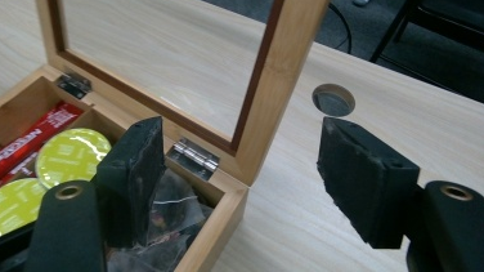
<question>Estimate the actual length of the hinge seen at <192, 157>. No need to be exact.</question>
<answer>0.04 meters.</answer>
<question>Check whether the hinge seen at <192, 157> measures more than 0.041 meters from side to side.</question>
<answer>No.</answer>
